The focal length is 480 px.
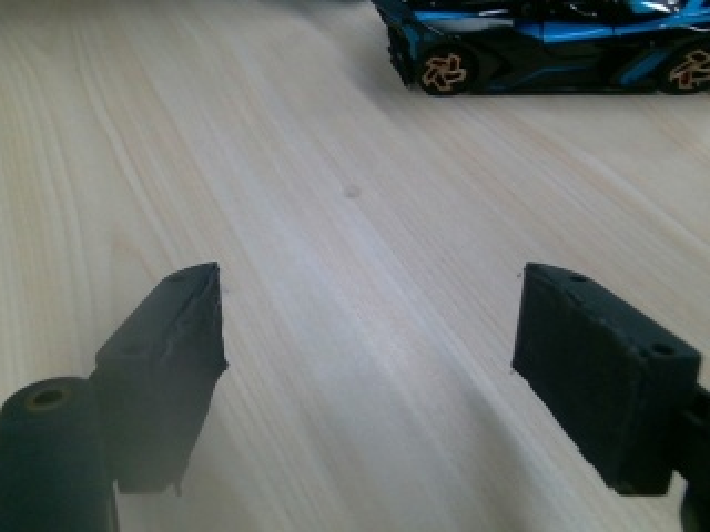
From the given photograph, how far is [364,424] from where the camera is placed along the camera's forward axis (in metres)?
0.124

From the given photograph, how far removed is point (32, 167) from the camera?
0.607 ft

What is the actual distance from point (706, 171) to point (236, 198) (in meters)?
0.161

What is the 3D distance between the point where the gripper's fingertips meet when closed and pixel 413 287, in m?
0.037

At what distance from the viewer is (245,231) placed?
0.529ft

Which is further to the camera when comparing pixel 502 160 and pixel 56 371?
pixel 502 160

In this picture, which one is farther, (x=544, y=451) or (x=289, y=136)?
(x=289, y=136)

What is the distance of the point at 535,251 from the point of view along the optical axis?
0.153 meters

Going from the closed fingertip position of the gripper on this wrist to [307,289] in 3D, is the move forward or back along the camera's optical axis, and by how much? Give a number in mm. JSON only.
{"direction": "forward", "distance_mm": 35}

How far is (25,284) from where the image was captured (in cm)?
15.3

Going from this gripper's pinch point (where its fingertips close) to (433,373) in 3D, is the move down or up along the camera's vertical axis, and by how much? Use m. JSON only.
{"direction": "down", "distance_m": 0.023}

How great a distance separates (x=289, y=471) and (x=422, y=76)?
0.492 feet

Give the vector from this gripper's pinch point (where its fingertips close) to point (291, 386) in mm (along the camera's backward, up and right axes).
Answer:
(-17, -26, -20)

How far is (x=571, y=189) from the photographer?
0.166 metres

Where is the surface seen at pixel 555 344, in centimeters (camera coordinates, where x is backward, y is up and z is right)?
(-8.8, -1.4, 3.6)

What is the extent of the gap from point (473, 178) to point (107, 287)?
128 mm

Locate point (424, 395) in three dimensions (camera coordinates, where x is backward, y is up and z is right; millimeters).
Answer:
(-128, -34, 18)

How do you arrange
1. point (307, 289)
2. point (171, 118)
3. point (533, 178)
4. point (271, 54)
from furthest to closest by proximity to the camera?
point (271, 54)
point (171, 118)
point (533, 178)
point (307, 289)

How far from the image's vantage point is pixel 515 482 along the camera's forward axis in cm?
11.6

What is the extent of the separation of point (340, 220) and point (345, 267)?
19mm

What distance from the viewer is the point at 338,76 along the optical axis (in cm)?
20.8

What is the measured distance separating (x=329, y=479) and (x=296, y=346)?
0.121ft

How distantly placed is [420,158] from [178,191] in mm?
89

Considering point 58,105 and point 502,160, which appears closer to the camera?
point 502,160

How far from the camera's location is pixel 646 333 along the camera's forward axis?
0.233ft

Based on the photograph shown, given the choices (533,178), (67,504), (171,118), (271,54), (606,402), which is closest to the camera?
(67,504)

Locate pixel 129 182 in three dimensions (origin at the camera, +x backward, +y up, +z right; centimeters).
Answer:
(-17.7, 3.1, -8.5)
